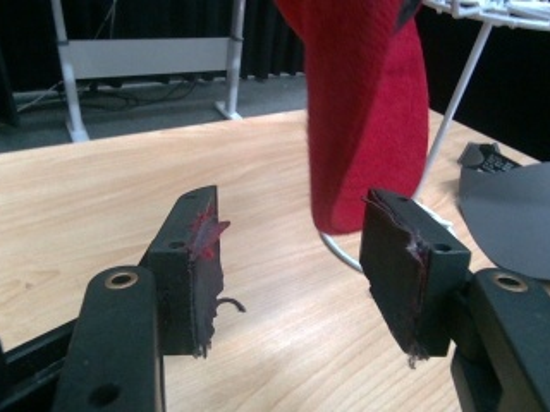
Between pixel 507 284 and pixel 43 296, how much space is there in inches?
10.89

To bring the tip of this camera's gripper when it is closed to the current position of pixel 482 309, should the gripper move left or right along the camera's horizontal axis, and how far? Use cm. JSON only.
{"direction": "right", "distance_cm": 3.2}

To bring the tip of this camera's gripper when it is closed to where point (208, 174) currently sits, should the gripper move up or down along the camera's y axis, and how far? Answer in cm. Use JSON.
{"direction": "up", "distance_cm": 3.7}

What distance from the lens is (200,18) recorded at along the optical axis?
1848 mm

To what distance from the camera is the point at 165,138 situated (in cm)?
45.8

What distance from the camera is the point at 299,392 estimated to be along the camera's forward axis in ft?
0.747

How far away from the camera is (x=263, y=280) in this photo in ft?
0.970

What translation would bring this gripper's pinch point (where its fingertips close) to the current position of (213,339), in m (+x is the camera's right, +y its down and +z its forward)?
(-0.046, 0.087, 0.135)

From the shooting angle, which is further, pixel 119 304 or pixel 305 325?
pixel 305 325

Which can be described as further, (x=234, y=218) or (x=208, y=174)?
(x=208, y=174)

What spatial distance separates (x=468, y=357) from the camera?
0.073 m

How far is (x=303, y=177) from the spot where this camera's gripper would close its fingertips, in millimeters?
324

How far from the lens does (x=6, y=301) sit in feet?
0.797

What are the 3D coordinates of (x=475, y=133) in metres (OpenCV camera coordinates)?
(0.330, -0.121, 0.629)

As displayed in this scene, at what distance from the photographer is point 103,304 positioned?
0.063 meters

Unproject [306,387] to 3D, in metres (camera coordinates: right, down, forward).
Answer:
(0.019, 0.112, 0.231)

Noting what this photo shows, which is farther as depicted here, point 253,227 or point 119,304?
point 253,227

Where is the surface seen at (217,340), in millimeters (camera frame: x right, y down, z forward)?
(-39, 90, 247)

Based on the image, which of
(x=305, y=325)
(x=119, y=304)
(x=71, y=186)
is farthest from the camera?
(x=71, y=186)

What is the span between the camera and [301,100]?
2349 mm

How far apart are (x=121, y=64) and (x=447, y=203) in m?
1.503

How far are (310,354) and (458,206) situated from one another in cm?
27.6

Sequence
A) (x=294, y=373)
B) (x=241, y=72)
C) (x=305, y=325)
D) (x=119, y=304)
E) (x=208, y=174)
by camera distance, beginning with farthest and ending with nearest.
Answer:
1. (x=241, y=72)
2. (x=208, y=174)
3. (x=305, y=325)
4. (x=294, y=373)
5. (x=119, y=304)

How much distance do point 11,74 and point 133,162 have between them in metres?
1.804

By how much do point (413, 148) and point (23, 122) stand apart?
187.6 centimetres

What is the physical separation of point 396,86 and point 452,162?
1.282ft

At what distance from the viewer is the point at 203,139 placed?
46.8 centimetres
